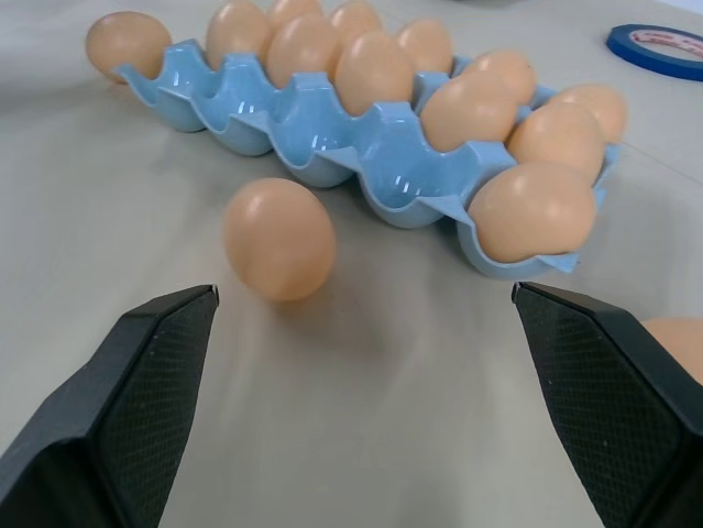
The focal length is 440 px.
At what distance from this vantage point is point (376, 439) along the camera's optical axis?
0.446ft

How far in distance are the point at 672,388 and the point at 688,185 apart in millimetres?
263

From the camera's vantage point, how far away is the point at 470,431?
13.9 cm

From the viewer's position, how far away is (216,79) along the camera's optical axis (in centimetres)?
25.0

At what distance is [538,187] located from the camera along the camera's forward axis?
6.54 inches

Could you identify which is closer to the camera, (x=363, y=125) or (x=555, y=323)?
(x=555, y=323)

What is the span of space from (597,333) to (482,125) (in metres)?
0.16

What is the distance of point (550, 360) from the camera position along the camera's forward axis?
0.288 ft

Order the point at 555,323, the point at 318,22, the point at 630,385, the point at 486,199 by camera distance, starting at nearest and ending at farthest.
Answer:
1. the point at 630,385
2. the point at 555,323
3. the point at 486,199
4. the point at 318,22

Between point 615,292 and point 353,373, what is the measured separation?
0.12m

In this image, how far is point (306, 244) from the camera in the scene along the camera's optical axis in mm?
150

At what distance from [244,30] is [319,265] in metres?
0.19

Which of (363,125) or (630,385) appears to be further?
(363,125)

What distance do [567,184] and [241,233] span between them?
124mm

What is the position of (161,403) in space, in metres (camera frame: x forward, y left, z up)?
(0.070, 0.031, -0.023)

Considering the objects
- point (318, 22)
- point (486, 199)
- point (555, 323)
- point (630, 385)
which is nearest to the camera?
point (630, 385)

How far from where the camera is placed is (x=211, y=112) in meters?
0.24

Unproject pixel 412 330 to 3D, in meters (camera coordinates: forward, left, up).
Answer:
(0.166, -0.023, -0.025)

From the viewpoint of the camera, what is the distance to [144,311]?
7.5 cm

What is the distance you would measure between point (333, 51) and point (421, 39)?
2.14 inches

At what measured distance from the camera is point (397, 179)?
21.4cm

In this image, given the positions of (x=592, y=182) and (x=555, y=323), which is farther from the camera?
(x=592, y=182)

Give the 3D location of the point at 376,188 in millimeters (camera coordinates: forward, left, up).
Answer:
(210, -12, 37)
